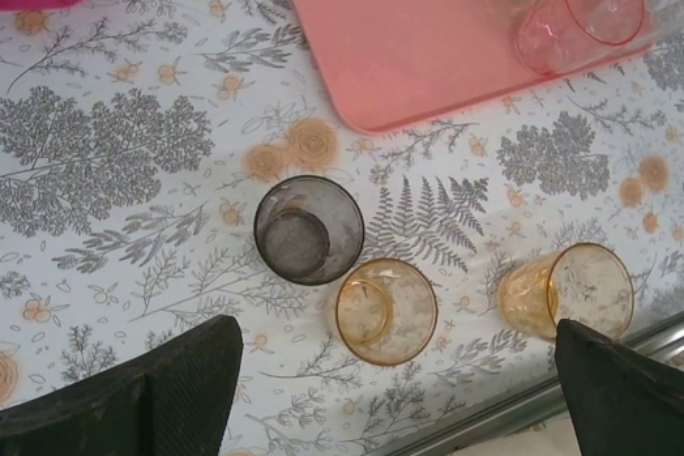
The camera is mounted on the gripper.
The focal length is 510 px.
1. The floral cloth at (145,109), left or right of the fingertips, and how much in cm? Round it. Positive means right.
-19
2. how far forward along the gripper's axis is the floral cloth at (145,109) relative to the finger tips
Measure in cm. Round it.
25
3. Is the salmon-pink rectangular tray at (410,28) less than 19cm from where the fingers end?
no
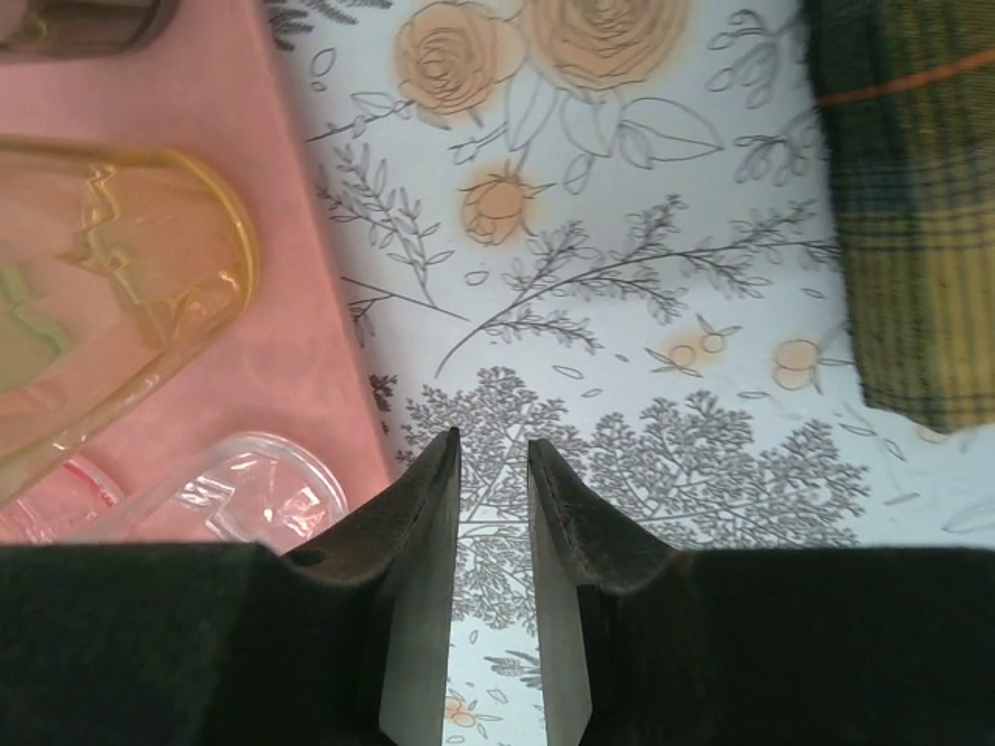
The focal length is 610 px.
4. The yellowish tumbler at (129,252), left or right of the fingertips, and how much in cm? Round it. Use signs: + is right.
-8
5. how far forward along the gripper's axis is the yellowish tumbler at (129,252) relative to the finger tips
Measure in cm. Round it.
3
6. Is the yellow plaid cloth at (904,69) less than 20cm from where the fingers end?
yes
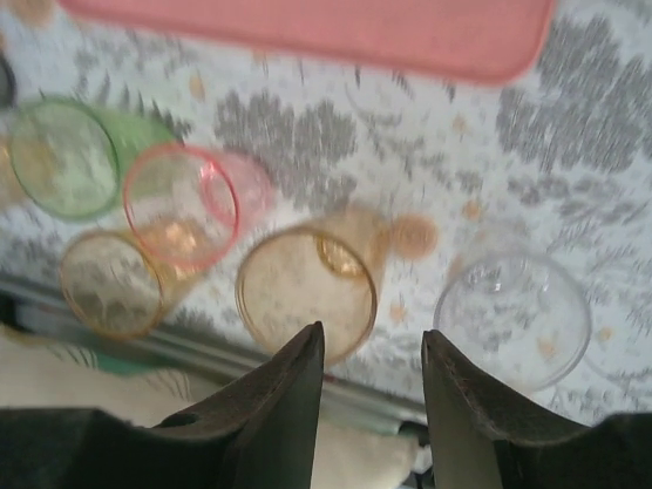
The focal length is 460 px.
7. The salmon-pink rectangular tray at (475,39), left or right of the fingertips, and how much in cm? Round it. Use signs: + is right.
+7
8. how far forward along the gripper's axis is the salmon-pink rectangular tray relative to the finger tips
Measure in cm. Round it.
26
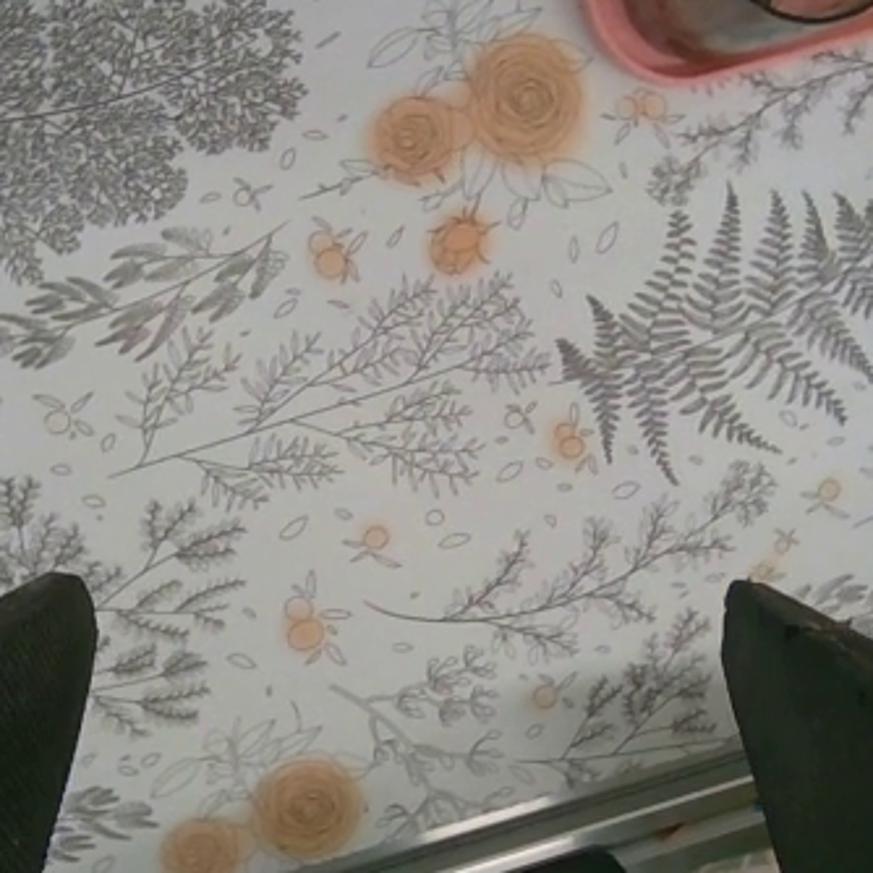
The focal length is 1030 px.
9. The floral cloth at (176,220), left or right of the fingertips, and how much in cm? Round it. Use signs: + is right.
-8
10. how far forward along the gripper's axis is the floral cloth relative to the finger tips
Measure in cm. Round it.
20
